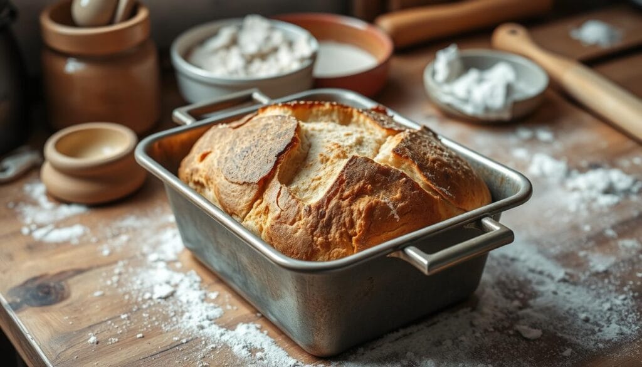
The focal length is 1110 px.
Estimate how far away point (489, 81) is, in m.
0.944
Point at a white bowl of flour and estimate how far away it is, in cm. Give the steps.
Position in the image: (244, 58)
Edge pixels: (172, 61), (316, 54)
Size in pixels = √((316 − 172)² + (61 − 54)²) = 144 px
True size ≈ 12.2 cm
Distance = focal length × true size / size in pixels = 1110 × 12.2 / 144 = 94.0 cm
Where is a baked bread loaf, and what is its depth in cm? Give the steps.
Position in the image: (330, 179)
Edge pixels: (181, 165), (486, 189)
Size in pixels = √((486 − 181)² + (189 − 165)²) = 306 px
True size ≈ 19.5 cm
Distance = focal length × true size / size in pixels = 1110 × 19.5 / 306 = 70.7 cm
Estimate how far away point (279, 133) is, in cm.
72.5
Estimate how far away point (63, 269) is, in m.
0.777
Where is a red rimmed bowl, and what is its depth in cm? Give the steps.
Position in the image: (350, 37)
Edge pixels: (296, 13), (385, 79)
Size in pixels = √((385 − 296)² + (79 − 13)²) = 111 px
True size ≈ 10.1 cm
Distance = focal length × true size / size in pixels = 1110 × 10.1 / 111 = 101.0 cm
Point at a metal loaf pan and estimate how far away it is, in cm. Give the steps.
Position in the image: (341, 282)
Edge pixels: (138, 160), (479, 279)
Size in pixels = √((479 − 138)² + (279 − 160)²) = 361 px
True size ≈ 22.5 cm
Distance = focal length × true size / size in pixels = 1110 × 22.5 / 361 = 69.2 cm
